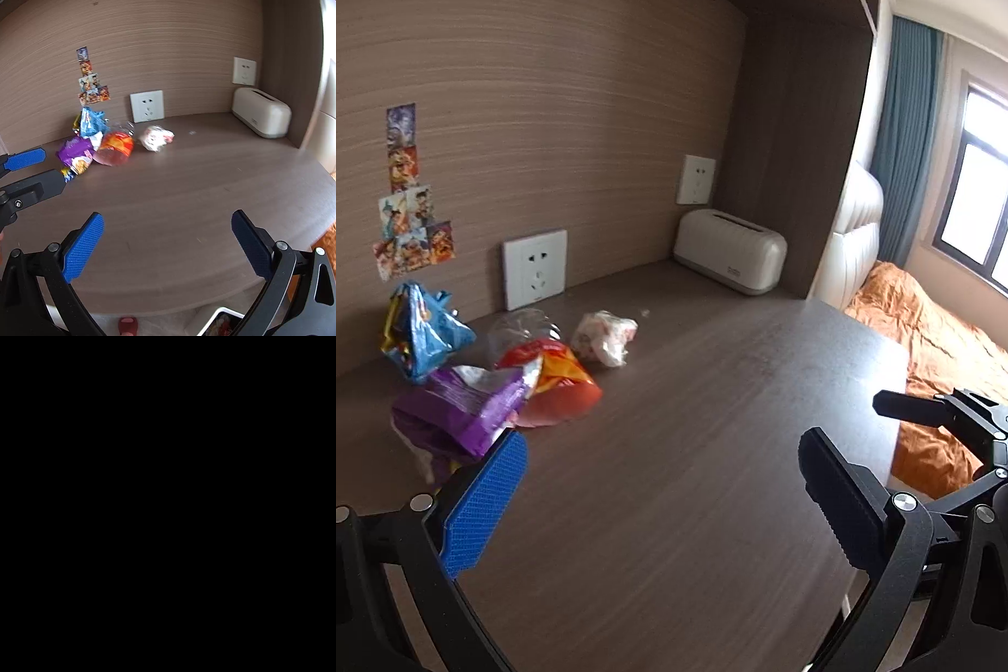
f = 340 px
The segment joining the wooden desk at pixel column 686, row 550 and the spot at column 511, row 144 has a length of 14.9in.
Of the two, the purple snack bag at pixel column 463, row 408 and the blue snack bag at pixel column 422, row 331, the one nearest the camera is the purple snack bag.
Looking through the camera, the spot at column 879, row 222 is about 69.9in away.
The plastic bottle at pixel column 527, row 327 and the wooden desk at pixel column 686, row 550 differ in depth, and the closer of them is the wooden desk.
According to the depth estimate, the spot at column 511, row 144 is 10.5in from the camera.
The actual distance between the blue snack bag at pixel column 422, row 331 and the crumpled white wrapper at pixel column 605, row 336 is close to 6.4in.
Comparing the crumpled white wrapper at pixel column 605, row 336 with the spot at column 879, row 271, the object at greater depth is the spot at column 879, row 271.
